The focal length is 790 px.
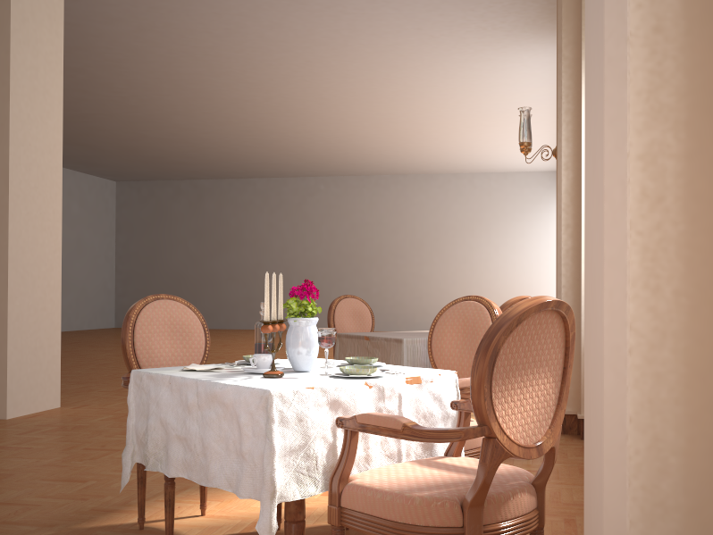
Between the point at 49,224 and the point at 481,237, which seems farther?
the point at 481,237

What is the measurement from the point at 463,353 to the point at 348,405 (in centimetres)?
106

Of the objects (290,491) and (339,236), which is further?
(339,236)

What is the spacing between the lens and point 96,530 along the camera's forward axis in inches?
123

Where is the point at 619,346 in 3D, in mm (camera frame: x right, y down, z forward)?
(354, 106, 1050)

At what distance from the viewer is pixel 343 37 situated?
9.56 meters

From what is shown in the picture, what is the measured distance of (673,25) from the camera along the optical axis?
1.04m

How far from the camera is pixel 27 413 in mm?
6170

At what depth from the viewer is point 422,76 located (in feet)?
36.6

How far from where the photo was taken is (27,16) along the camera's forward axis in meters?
6.23

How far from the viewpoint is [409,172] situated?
19.9m

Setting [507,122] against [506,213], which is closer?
[507,122]

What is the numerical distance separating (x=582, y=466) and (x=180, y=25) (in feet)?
23.3

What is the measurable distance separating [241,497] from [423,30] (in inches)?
311

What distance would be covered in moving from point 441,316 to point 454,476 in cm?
126

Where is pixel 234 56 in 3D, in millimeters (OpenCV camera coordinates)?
(-1569, -2721, 10388)

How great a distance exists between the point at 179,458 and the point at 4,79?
15.1 feet

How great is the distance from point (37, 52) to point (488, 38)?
17.2ft

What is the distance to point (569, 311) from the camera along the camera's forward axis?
6.59 feet

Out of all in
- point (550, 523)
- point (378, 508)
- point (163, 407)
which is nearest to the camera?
point (378, 508)

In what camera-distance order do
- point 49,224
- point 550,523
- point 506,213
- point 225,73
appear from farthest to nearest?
point 506,213, point 225,73, point 49,224, point 550,523

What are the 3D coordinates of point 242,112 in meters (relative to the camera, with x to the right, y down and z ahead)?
(-1.92, -2.61, 13.59)

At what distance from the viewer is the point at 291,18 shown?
351 inches
